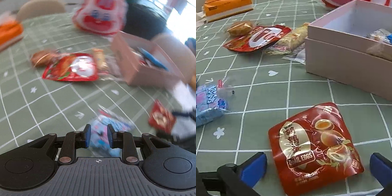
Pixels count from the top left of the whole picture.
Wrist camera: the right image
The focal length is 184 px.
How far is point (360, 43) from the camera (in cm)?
18.5
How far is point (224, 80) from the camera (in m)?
0.241
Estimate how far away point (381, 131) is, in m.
0.178
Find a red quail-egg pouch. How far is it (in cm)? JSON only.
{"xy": [315, 145], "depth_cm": 15.3}
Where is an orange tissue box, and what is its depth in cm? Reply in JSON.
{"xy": [227, 4], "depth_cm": 44.1}
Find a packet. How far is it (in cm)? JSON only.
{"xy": [199, 108], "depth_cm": 17.6}
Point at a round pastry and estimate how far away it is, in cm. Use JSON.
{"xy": [240, 27], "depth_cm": 34.0}
